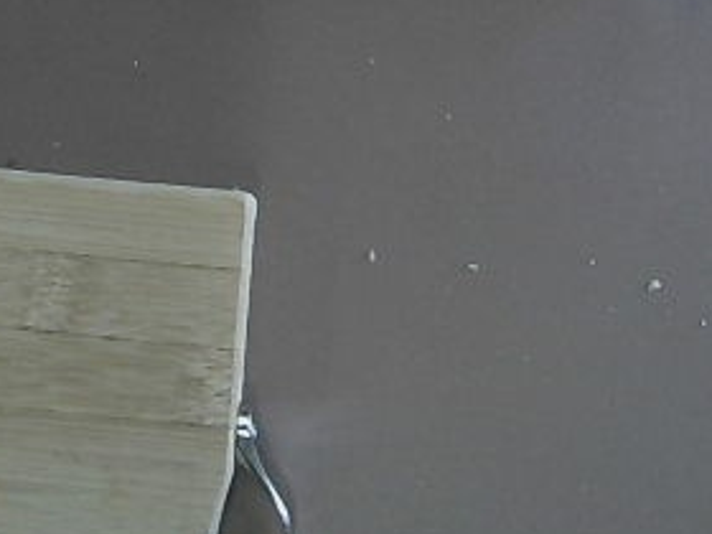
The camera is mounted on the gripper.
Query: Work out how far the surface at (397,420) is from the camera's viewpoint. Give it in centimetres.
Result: about 34.2 centimeters
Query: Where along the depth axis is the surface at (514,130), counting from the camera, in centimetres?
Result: about 33.0 centimeters
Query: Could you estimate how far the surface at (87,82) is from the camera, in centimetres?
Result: about 33.0 centimeters
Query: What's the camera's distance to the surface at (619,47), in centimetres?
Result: about 32.5 centimeters
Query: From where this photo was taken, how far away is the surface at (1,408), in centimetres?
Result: about 32.8 centimeters
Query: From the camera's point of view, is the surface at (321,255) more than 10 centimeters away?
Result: yes
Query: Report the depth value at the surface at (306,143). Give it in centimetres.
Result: about 33.1 centimeters
